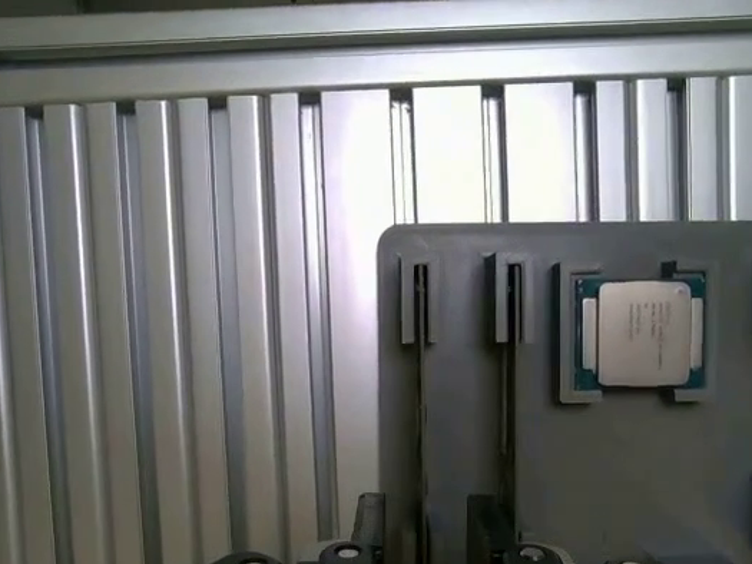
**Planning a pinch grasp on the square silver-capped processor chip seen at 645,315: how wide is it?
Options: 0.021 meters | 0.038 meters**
0.038 meters

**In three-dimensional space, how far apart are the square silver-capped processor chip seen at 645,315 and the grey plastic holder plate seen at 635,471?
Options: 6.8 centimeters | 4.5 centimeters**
6.8 centimeters

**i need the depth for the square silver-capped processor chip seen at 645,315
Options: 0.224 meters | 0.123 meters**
0.224 meters

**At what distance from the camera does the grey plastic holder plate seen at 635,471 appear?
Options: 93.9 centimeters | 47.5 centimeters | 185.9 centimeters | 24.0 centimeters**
24.0 centimeters

